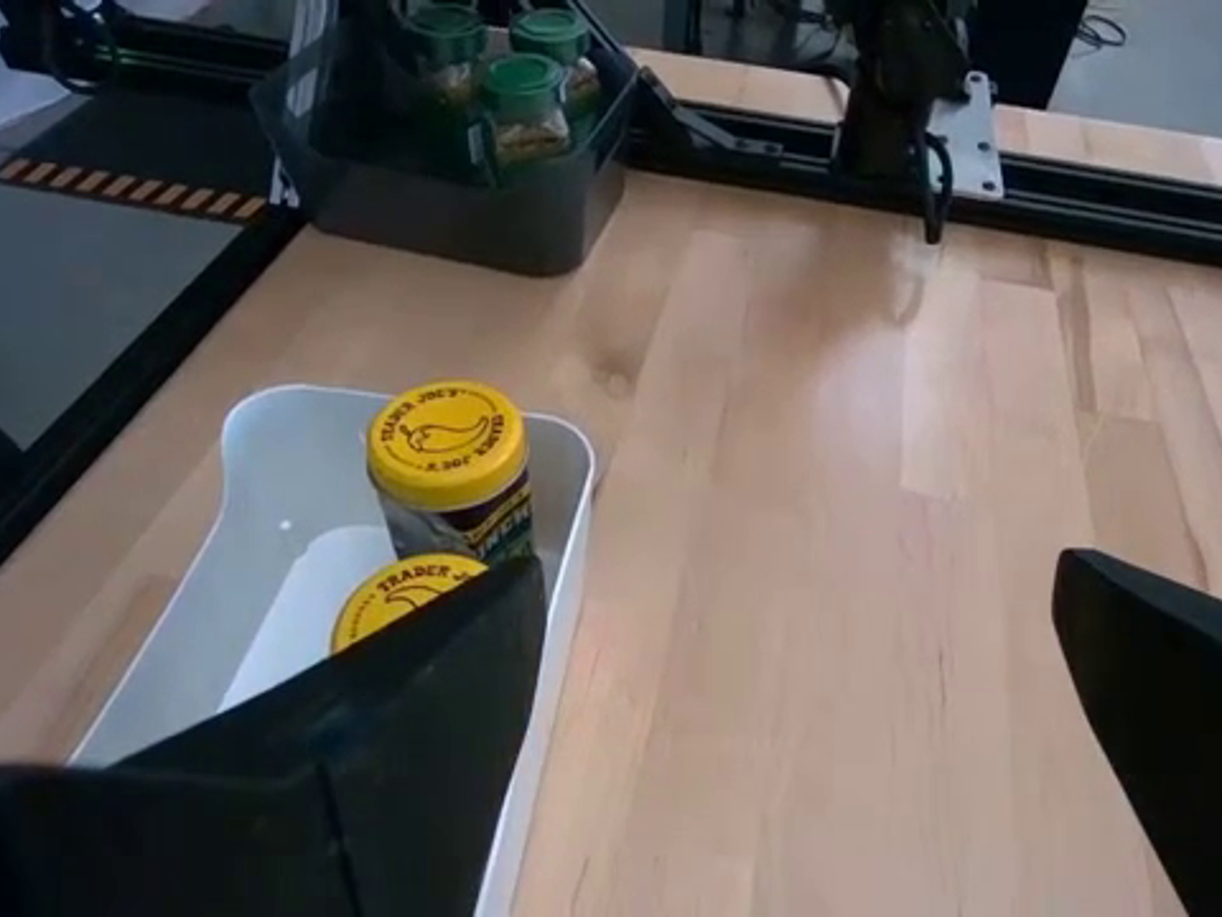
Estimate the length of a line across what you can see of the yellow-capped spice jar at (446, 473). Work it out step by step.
Actual span ≈ 4.6 cm
Edge pixels: (373, 479), (526, 468)
Span in pixels = √((526 − 373)² + (479 − 468)²) = 153 px
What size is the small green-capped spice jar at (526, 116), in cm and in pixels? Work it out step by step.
Actual span ≈ 5.8 cm
Edge pixels: (521, 53), (531, 165)
Span in pixels = √((531 − 521)² + (165 − 53)²) = 112 px
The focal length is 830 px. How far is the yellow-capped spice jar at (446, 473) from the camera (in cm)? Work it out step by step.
Depth = focal length × actual span ÷ span in pixels = 830 × 4.6 ÷ 153 = 25.0 cm
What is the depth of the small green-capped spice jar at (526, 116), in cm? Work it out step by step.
Depth = focal length × actual span ÷ span in pixels = 830 × 5.8 ÷ 112 = 43.0 cm
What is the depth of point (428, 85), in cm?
48.3
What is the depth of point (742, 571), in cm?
36.9
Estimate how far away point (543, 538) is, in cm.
32.7
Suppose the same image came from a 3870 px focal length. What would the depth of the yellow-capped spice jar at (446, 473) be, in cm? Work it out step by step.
Depth = focal length × actual span ÷ span in pixels = 3870 × 4.6 ÷ 153 = 116.4 cm
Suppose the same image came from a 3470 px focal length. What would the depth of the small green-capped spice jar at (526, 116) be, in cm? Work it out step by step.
Depth = focal length × actual span ÷ span in pixels = 3470 × 5.8 ÷ 112 = 179.7 cm
